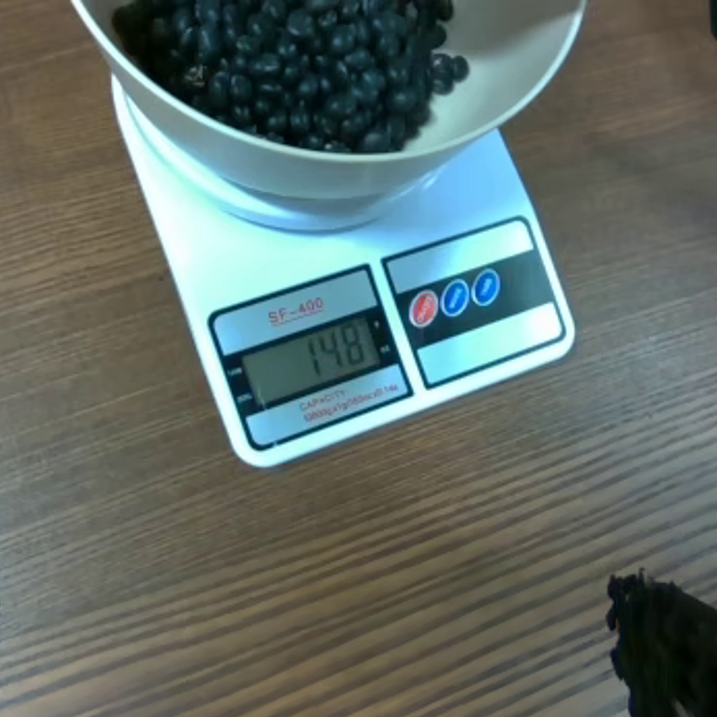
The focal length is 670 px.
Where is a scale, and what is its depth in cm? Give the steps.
Location: (375, 306)
Opposite edges: (174, 279), (512, 161)
Span in pixels = sqrt((512 - 174)^2 + (279 - 161)^2) = 358 px
Real span: about 15.1 cm
Depth = focal length * real span / span in pixels = 670 * 15.1 / 358 = 28.3 cm
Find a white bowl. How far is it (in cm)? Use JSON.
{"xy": [513, 34], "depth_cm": 24.3}
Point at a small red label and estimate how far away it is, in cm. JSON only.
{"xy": [426, 300], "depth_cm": 27.1}
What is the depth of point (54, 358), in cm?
26.4
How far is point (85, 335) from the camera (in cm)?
26.7
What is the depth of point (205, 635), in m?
0.25
